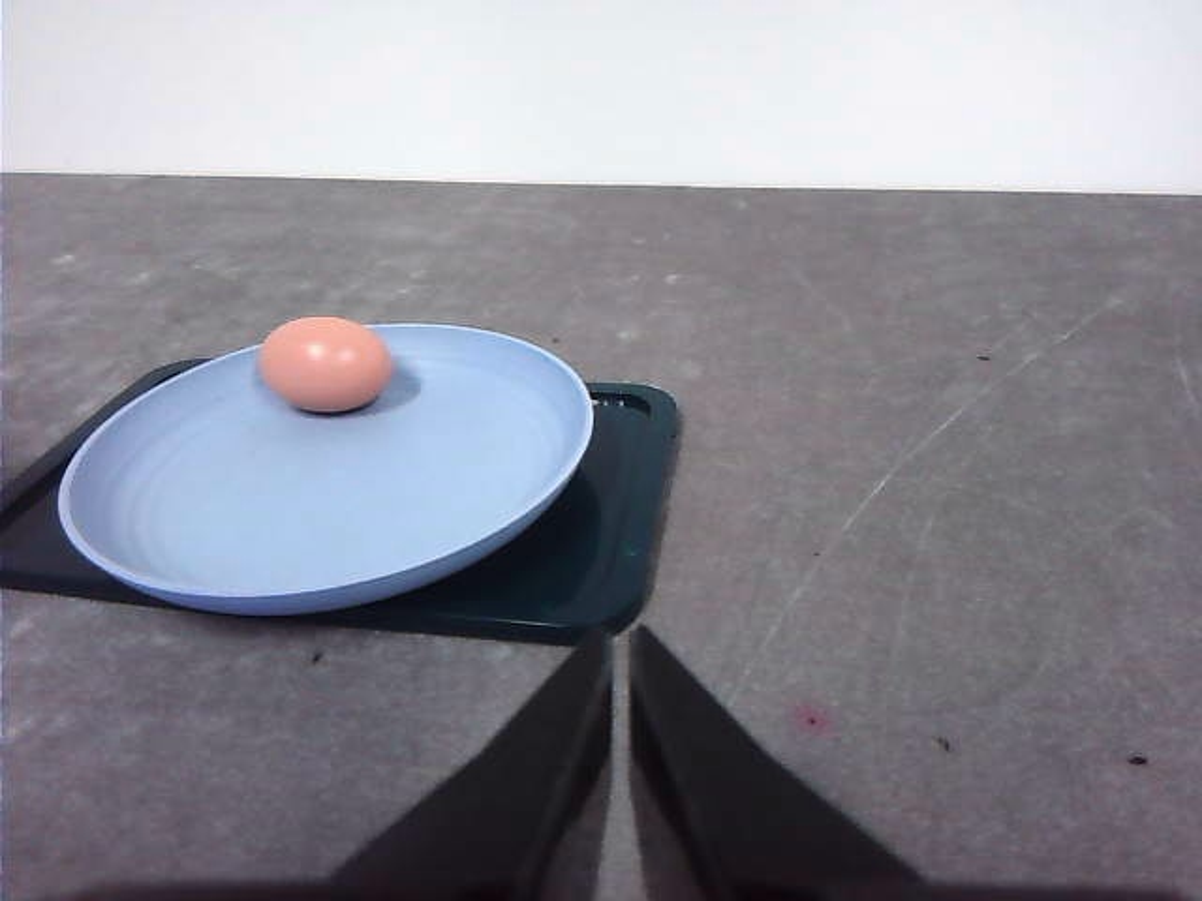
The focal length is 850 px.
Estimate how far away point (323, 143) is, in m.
0.729
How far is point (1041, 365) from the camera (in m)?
0.432
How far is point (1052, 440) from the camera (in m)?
0.374
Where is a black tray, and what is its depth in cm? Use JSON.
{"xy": [573, 577], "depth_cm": 30.0}
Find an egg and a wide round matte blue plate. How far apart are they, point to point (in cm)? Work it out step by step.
Egg: at (327, 365), depth ≈ 36.7 cm
Wide round matte blue plate: at (222, 498), depth ≈ 33.8 cm
Offset across the image ≈ 6.4 cm
Depth offset = 36.7 - 33.8 = 2.9 cm
Straight-line distance = √(offset across the image² + depth offset²) = √(6.4² + 2.9²) = 7.0 cm
